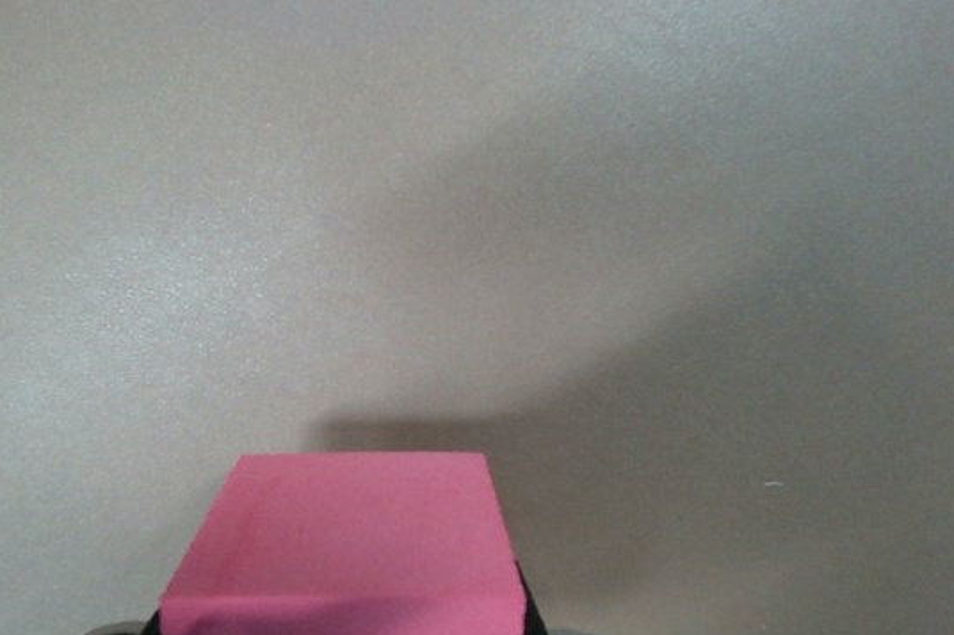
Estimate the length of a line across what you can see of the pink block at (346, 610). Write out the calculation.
Physical span: about 5.9 cm
Edges: (161, 610), (524, 610)
Span in the image = 524 - 161 = 363 px
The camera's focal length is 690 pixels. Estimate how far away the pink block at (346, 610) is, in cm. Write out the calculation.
Distance = focal length * physical span / span in the image = 690 * 5.9 / 363 = 11.2 cm
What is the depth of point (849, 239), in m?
0.186
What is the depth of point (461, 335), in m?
0.194
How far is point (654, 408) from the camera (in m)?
0.195
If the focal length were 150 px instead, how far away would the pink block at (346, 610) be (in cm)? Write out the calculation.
Distance = focal length * physical span / span in the image = 150 * 5.9 / 363 = 2.4 cm
